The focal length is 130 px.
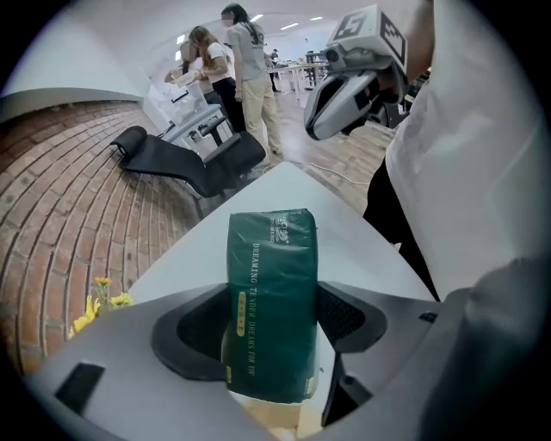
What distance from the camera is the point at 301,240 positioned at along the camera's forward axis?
101 millimetres

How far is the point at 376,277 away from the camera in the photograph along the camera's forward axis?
0.476 feet

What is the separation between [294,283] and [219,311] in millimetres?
59

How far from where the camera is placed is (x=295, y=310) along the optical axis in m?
0.085

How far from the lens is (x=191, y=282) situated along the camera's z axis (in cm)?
20.5

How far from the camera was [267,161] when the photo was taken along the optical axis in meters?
1.379

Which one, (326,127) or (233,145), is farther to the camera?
(233,145)

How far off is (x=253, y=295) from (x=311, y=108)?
21.0 cm

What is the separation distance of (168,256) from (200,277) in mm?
120

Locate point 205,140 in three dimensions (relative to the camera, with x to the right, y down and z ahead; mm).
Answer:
(-1433, -1670, 2280)

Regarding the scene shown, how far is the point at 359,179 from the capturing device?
42.81 inches

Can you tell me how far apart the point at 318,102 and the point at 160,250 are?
0.763 m

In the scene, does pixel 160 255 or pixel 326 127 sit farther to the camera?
pixel 160 255

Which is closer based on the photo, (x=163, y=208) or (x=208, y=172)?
(x=163, y=208)

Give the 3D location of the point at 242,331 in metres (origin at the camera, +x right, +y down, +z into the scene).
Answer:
(-0.025, 0.086, 0.081)

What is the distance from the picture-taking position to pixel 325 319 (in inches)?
3.20

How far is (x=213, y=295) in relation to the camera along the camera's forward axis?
0.076 metres
